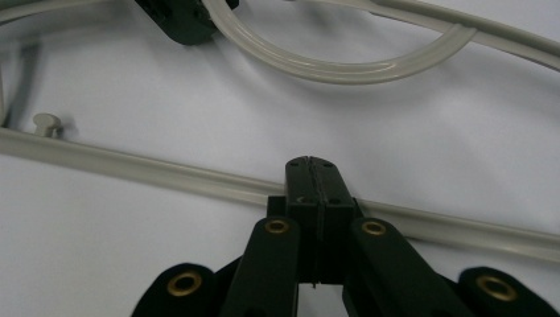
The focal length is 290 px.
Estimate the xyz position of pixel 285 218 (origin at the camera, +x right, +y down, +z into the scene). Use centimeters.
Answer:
(0.2, 1.5, 7.0)

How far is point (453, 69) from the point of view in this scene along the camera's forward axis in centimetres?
14.3

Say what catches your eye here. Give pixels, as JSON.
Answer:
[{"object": "straight hanger bar", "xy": [132, 164]}]

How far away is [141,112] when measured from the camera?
0.138m

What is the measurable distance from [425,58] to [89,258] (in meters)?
0.152

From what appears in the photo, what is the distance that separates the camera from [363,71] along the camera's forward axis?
9.7cm

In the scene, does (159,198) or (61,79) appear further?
(61,79)

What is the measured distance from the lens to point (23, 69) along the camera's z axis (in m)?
0.158

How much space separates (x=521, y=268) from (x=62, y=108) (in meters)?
0.207

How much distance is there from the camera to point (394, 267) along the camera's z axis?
55mm

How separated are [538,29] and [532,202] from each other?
9.8cm

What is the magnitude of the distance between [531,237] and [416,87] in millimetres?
76

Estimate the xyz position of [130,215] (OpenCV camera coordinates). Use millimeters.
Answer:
(-64, 25, 122)

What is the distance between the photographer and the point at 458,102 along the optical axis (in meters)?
0.134

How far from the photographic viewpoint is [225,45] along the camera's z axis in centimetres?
15.0

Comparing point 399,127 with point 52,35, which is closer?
point 399,127

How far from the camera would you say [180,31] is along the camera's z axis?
137mm

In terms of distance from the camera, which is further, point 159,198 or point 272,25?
point 272,25
